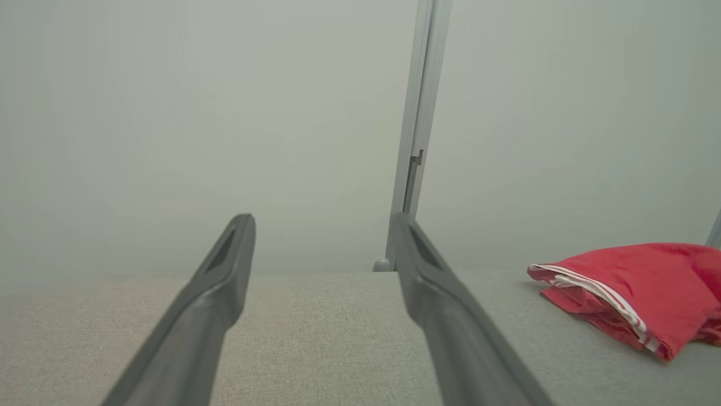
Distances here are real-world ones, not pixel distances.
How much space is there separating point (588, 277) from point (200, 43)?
680 mm

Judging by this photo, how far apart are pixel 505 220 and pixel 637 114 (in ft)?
1.262

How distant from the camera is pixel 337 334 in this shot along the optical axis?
36.4 centimetres

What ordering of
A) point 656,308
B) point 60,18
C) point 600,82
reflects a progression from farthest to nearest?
point 600,82
point 60,18
point 656,308

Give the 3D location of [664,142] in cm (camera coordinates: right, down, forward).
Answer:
(73.1, -14.5, 86.2)

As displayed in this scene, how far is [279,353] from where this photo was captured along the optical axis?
0.329 metres

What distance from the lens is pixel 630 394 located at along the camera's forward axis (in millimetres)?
330

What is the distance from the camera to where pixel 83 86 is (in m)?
0.537

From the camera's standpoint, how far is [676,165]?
89.3 centimetres

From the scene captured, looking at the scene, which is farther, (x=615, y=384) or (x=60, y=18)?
(x=60, y=18)

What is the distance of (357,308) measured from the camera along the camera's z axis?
41.2cm

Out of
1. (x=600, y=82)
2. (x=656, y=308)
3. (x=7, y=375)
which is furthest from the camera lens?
(x=600, y=82)

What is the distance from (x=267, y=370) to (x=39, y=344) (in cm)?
23.0

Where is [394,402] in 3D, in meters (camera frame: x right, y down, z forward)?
(0.027, 0.161, 0.293)

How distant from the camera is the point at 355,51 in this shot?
635mm

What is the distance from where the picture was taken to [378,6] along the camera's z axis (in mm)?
616

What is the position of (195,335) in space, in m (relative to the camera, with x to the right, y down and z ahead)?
(-0.033, 0.027, 0.068)

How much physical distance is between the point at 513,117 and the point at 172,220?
0.748 m

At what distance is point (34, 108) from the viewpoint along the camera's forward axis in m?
0.528

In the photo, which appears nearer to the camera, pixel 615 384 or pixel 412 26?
pixel 615 384

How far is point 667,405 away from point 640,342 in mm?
69

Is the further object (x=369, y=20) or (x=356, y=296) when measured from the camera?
(x=369, y=20)

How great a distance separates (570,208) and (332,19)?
714 mm
